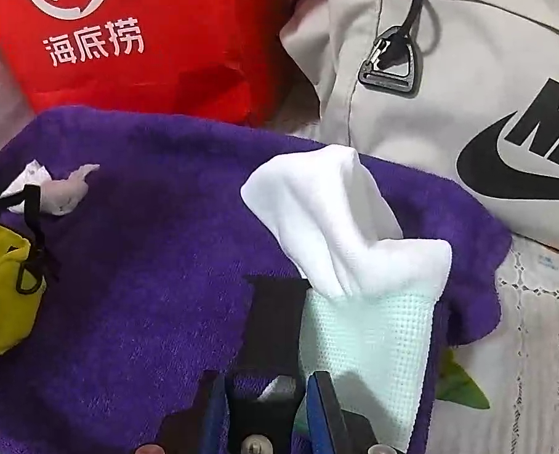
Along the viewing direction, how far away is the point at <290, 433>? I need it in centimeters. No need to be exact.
Approximately 11 centimeters
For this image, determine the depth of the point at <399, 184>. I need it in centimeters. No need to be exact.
Approximately 19 centimeters
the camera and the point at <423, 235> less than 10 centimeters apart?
No
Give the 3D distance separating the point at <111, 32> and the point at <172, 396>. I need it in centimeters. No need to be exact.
Approximately 23 centimeters
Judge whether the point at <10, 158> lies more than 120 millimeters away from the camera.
Yes
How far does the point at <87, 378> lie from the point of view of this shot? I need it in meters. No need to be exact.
Approximately 0.16 meters
